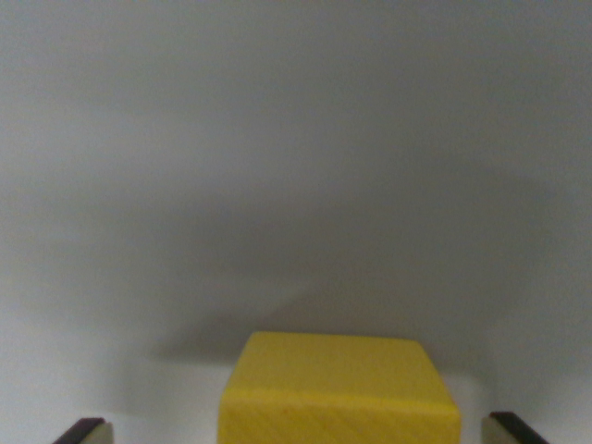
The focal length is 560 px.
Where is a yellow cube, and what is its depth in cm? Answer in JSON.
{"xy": [339, 388], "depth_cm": 10.5}
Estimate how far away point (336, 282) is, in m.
0.140
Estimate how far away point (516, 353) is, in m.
0.140
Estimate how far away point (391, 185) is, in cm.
13.7
